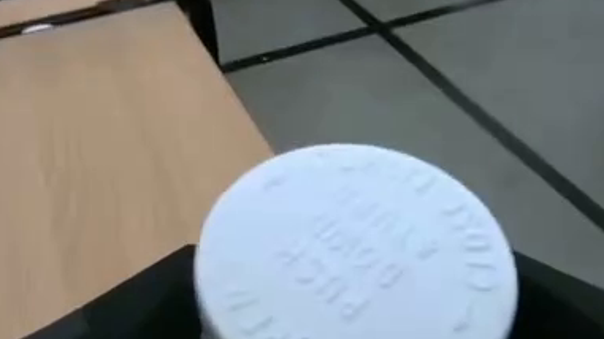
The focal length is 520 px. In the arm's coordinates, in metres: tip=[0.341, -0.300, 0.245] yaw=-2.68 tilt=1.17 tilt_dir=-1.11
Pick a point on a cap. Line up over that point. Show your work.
Cap: pixel (355, 268)
Going straight down, the gripper lands at: (341, 262)
Error right in the image ~ 0.000 m
Error up in the image ~ -0.019 m
Image right, in the arm's axes = (cos(yaw), sin(yaw)) = (cos(-2.68), sin(-2.68)) = (-0.895, -0.445)
Image up, in the arm's axes = (-sin(yaw), cos(yaw)) = (0.445, -0.895)
Move = error right * image right + error up * image up = 0.000 * (-0.895, -0.445) + (-0.019) * (0.445, -0.895) = (-0.008, 0.017) m
Target = tip + move = (0.341, -0.300) + (-0.008, 0.017) = (0.333, -0.283) m
Distance to move = sqrt((-0.008)**2 + 0.017**2) = 0.019 m
Already lined up (within 0.02 m)? 0.019 < 0.02, so yes
